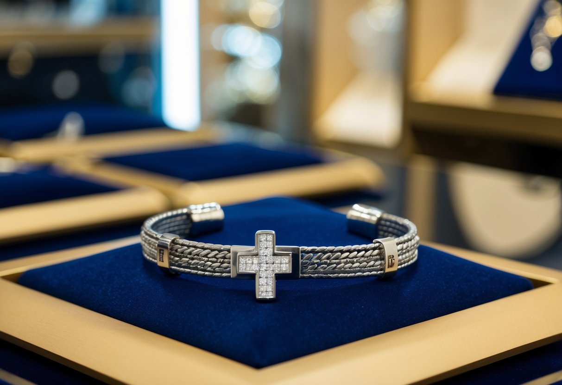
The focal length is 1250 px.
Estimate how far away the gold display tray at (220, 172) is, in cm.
51.0
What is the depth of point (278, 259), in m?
0.298
